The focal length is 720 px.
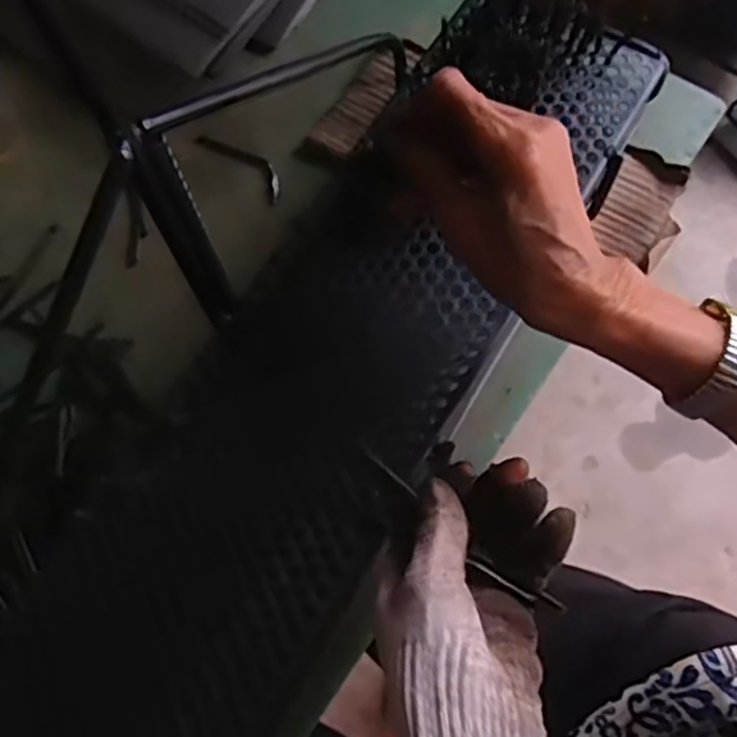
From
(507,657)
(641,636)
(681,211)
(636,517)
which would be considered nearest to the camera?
(507,657)

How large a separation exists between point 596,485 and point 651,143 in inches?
24.20

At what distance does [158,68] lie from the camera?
52.1 centimetres

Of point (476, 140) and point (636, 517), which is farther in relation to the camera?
point (636, 517)

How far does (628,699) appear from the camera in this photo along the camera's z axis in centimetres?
44.2

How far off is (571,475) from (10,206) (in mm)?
809

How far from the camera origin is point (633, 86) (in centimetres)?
47.0

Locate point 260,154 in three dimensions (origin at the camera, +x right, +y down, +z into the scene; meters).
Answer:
(-0.083, -0.164, 0.547)

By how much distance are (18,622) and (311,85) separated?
42.9 cm

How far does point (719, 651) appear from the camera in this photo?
44.1 centimetres

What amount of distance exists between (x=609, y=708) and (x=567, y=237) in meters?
0.302

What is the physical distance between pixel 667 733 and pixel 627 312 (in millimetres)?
267

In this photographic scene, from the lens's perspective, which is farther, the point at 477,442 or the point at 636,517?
the point at 636,517

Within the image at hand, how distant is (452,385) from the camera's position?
38.8 centimetres

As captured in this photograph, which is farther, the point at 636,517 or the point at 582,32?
the point at 636,517

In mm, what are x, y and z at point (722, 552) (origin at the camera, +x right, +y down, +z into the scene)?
(507, 263, 1027)

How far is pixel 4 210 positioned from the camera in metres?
0.535

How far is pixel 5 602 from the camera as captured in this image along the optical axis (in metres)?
0.420

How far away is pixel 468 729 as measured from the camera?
271 mm

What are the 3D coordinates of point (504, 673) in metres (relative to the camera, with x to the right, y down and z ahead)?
(0.056, 0.126, 0.295)

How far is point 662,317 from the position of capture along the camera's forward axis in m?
0.335

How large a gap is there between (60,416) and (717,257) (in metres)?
1.071

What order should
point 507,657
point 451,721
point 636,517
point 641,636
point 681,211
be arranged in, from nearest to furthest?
point 451,721
point 507,657
point 641,636
point 636,517
point 681,211
